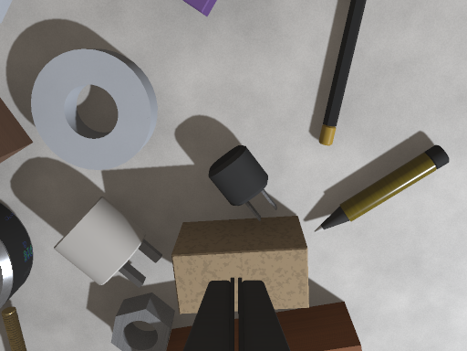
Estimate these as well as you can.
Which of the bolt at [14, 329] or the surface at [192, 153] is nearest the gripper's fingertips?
the surface at [192, 153]

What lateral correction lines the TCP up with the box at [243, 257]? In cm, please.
0.4 cm to the right

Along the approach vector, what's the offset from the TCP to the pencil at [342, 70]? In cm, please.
approx. 14.2 cm

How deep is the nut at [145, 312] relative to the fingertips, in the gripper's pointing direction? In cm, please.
approx. 13.5 cm

